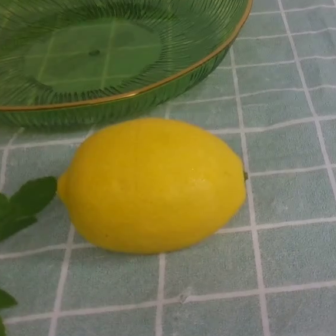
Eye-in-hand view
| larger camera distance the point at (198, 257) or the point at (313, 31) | The point at (313, 31). |
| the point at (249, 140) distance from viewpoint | 0.33 m. |
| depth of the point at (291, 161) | 0.31 m. |
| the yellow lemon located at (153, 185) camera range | 0.24 m. |
